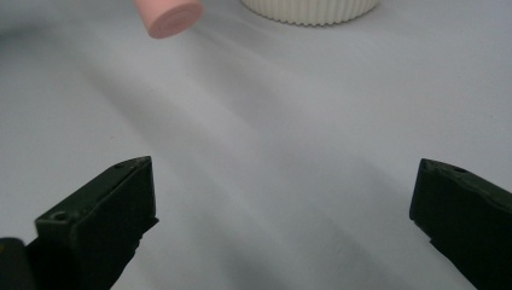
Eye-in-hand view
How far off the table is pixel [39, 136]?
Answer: 0 mm.
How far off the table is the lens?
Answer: 123 mm.
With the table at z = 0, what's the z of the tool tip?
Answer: 30 mm.
